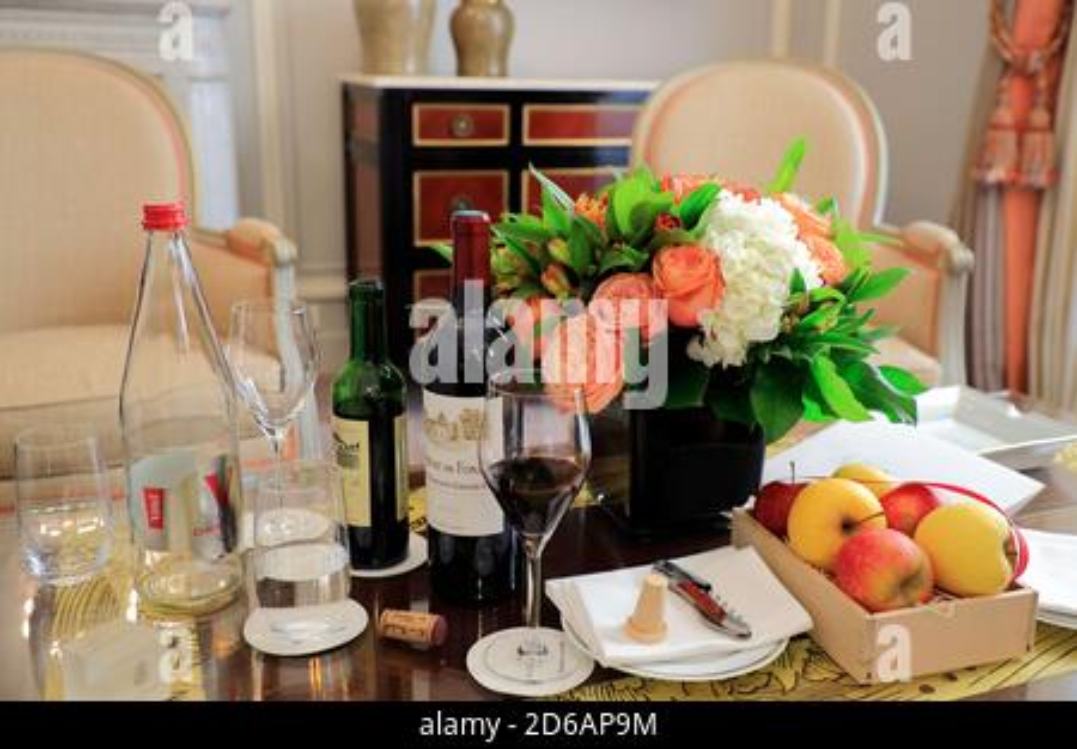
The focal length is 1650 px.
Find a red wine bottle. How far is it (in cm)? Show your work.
Pixel: (453, 436)
Endpoints: (463, 211), (467, 599)
Size in the image = √((467 - 463)² + (599 - 211)²) = 388 px
Real size ≈ 29.4 cm
Depth = focal length · real size / size in the image = 1650 · 29.4 / 388 = 125.0 cm
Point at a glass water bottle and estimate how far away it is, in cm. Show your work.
Pixel: (178, 434)
Endpoints: (163, 204), (192, 611)
Size in the image = √((192 - 163)² + (611 - 204)²) = 408 px
Real size ≈ 32.5 cm
Depth = focal length · real size / size in the image = 1650 · 32.5 / 408 = 131.4 cm
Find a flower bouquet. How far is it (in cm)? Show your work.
Pixel: (697, 324)
Endpoints: (491, 266), (922, 386)
Size in the image = √((922 - 491)² + (386 - 266)²) = 447 px
Real size ≈ 35.8 cm
Depth = focal length · real size / size in the image = 1650 · 35.8 / 447 = 132.1 cm
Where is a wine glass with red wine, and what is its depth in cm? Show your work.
Pixel: (532, 508)
Endpoints: (532, 369), (534, 685)
Size in the image = √((534 - 532)² + (685 - 369)²) = 316 px
Real size ≈ 22.0 cm
Depth = focal length · real size / size in the image = 1650 · 22.0 / 316 = 114.9 cm
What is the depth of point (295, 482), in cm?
119.0
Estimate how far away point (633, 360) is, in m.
1.303
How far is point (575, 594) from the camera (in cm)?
124.1
